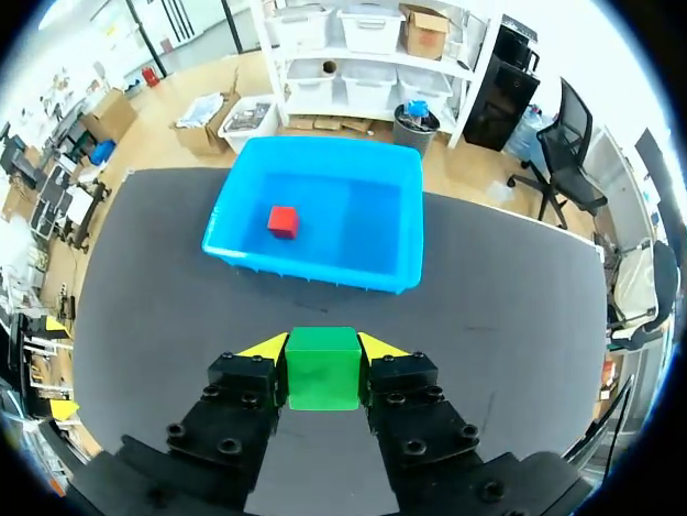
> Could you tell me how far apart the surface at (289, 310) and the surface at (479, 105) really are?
Approx. 1576 millimetres.
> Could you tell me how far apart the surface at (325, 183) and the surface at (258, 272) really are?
Approx. 151 millimetres.
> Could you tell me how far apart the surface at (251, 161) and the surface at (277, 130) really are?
Approx. 1304 millimetres.
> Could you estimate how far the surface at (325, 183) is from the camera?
Approx. 312 millimetres.
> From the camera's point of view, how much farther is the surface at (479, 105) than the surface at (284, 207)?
Approx. 766 millimetres.
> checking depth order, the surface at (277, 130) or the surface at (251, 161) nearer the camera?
The surface at (251, 161).
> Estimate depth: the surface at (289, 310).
Approx. 261 millimetres.
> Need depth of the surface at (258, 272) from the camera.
Approx. 276 millimetres.
